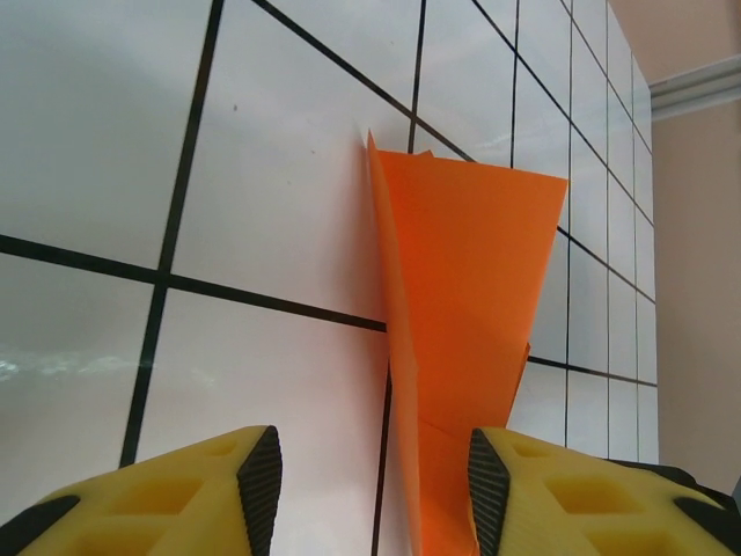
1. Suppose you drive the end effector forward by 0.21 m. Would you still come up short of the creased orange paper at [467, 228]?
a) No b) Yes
a) No
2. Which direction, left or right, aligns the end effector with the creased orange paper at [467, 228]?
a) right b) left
a) right
